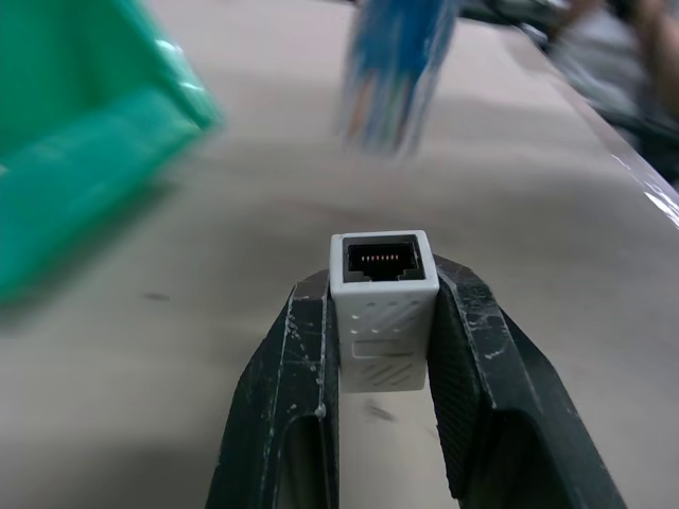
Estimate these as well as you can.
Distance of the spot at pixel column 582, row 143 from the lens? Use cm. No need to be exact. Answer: approximately 27 cm
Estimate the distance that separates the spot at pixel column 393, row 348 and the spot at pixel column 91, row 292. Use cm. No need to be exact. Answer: approximately 10 cm
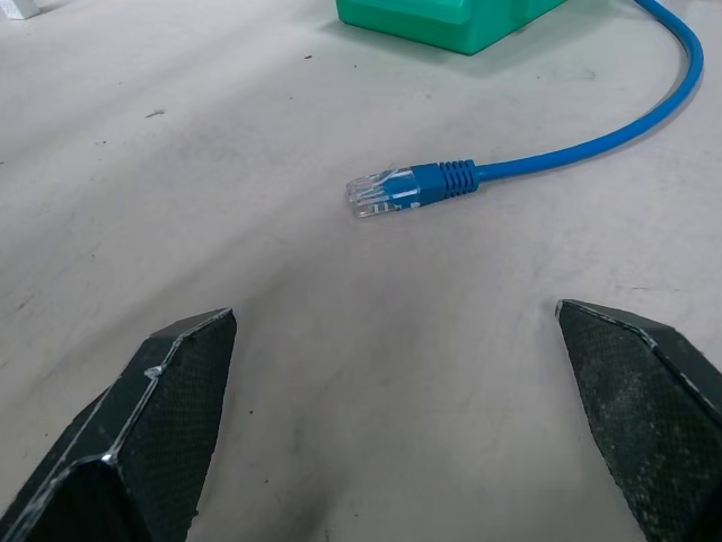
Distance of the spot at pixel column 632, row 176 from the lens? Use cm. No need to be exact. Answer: approximately 13 cm
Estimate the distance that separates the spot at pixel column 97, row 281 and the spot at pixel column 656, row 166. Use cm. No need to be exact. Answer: approximately 17 cm
